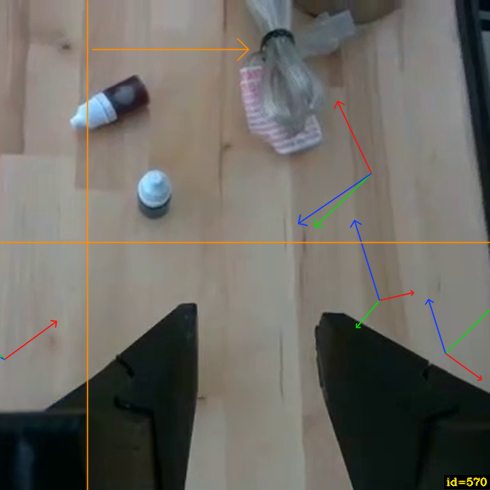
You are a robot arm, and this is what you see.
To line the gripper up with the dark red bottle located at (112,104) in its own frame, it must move 47 millimetres up.
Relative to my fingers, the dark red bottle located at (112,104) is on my left.
